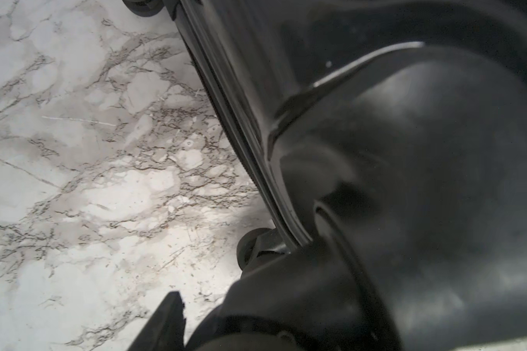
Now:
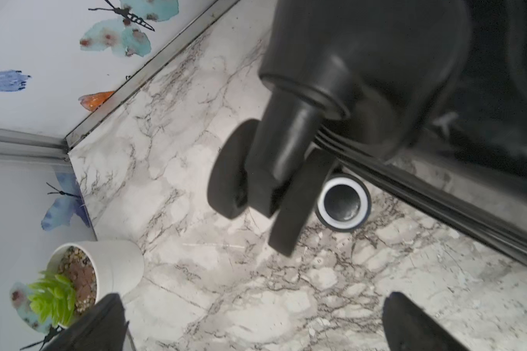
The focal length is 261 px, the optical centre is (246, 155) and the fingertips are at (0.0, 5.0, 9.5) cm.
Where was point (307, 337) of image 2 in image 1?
[166, 214]
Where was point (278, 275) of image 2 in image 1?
[146, 155]
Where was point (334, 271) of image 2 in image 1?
[201, 153]
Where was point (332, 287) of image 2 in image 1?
[196, 167]
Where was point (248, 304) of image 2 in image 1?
[110, 183]
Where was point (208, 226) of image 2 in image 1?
[77, 100]
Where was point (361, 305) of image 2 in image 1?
[220, 185]
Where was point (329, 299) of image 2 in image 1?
[192, 178]
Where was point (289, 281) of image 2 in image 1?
[156, 161]
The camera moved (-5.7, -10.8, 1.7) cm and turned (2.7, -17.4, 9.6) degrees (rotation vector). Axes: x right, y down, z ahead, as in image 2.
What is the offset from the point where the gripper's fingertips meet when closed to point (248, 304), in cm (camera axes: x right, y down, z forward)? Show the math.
In image 1: (110, 183)
Lens distortion: small, but non-square pixels can throw off triangulation
Depth: about 31.9 cm
Right of the camera: about 0.3 cm
Down from the camera: about 17.1 cm
From the fingertips = (right, down, depth) - fingertips = (0.3, 17.1, 31.9) - (0.0, 5.0, 9.5) = (0.3, 12.1, 22.4) cm
Between the fingers? no
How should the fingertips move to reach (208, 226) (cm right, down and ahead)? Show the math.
In image 1: (77, 100)
Lens distortion: small, but non-square pixels can throw off triangulation
Depth: about 34.5 cm
Right of the camera: about -5.0 cm
Down from the camera: about 8.8 cm
From the fingertips = (right, down, depth) - fingertips = (-5.0, 8.8, 34.5) - (0.0, 5.0, 9.5) = (-5.0, 3.8, 25.0) cm
Between the fingers? no
